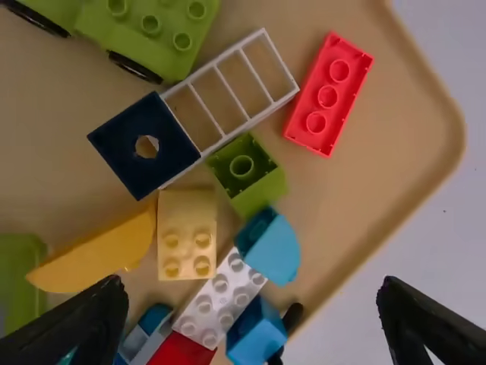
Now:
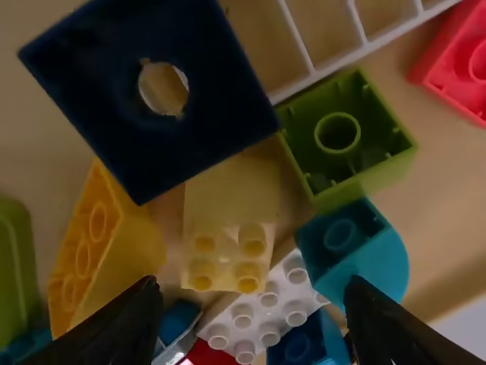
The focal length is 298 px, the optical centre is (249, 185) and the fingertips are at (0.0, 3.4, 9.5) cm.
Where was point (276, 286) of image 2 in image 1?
[225, 276]
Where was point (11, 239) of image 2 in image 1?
[35, 261]
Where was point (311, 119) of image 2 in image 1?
[228, 161]
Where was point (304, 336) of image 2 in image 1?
[251, 316]
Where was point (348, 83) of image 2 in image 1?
[245, 140]
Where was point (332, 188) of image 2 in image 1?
[240, 194]
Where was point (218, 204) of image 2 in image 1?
[180, 217]
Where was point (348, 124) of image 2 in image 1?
[247, 161]
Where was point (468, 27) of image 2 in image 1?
[301, 106]
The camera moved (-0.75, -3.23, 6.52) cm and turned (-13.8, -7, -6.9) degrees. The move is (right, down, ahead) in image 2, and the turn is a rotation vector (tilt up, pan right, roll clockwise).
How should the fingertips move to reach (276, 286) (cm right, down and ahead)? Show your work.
In image 1: (225, 276)
Lens distortion: small
Corrected for the turn = (225, 276) rotated by (13.8, 7, 6.9) degrees = (256, 200)
Disparity in y = 200 - 286 = -86 px
Pixels from centre = 200 - 185 = 15 px
Depth = (focal length * move down - pixels from centre * move ahead) / disparity = (298 * (-3.23) - 15 * 6.52) / (-86) = (-962.54 - 97.8) / (-86) = -1060.34 / (-86) = 12.3 cm
Right of the camera = (x - centre x) * depth / focal length = (276 - 249) * 12.3 / 298 = 1.1 cm
Down from the camera = (y - centre y) * depth / focal length = (286 - 185) * 12.3 / 298 = 4.2 cm
Offset = (right, down, depth) - fingertips = (1.1, 4.2, 12.3) - (0.0, 3.4, 9.5) = (1.1, 0.8, 2.8) cm
Would the fingertips close on that exact spot? no
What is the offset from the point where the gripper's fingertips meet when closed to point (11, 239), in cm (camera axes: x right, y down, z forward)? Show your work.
In image 1: (35, 261)
Lens distortion: small
Corrected for the turn = (35, 261) rotated by (13.8, 7, 6.9) degrees = (87, 163)
Disparity in x = 87 - 11 = 76 px
Pixels from centre = 87 - 249 = -162 px
Depth = (focal length * move right - pixels from centre * move ahead) / disparity = (298 * (-0.75) - (-162) * 6.52) / 76 = (-223.5 - (-1056.24)) / 76 = 832.74 / 76 = 11.0 cm
Right of the camera = (x - centre x) * depth / focal length = (11 - 249) * 11.0 / 298 = -8.8 cm
Down from the camera = (y - centre y) * depth / focal length = (239 - 185) * 11.0 / 298 = 2.0 cm
Offset = (right, down, depth) - fingertips = (-8.8, 2.0, 11.0) - (0.0, 3.4, 9.5) = (-8.8, -1.4, 1.5) cm
Would the fingertips close on that exact spot? no
